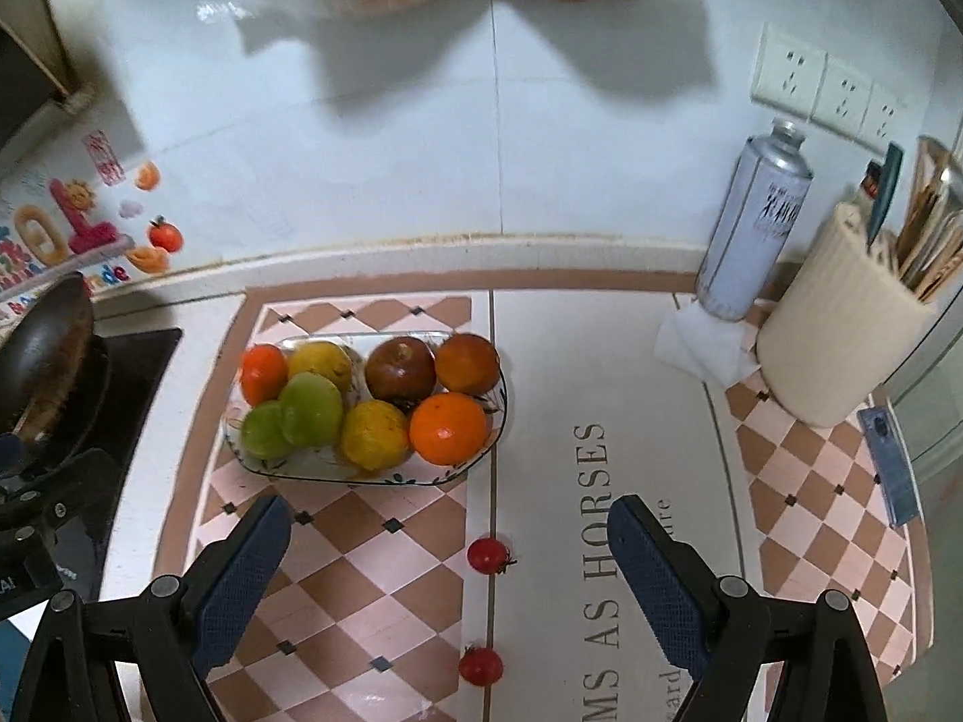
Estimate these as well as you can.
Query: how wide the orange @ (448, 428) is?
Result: 6.1cm
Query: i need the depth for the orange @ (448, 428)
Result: 32.0cm
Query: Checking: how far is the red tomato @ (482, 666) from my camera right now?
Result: 24.6cm
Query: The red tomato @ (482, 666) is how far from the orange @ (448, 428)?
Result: 18.3cm
